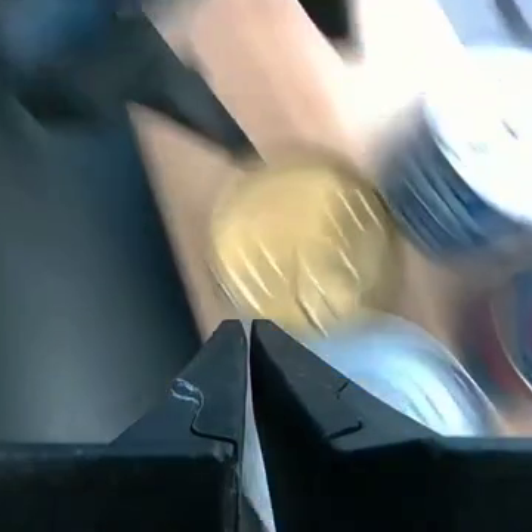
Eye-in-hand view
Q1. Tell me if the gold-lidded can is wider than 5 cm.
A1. Yes.

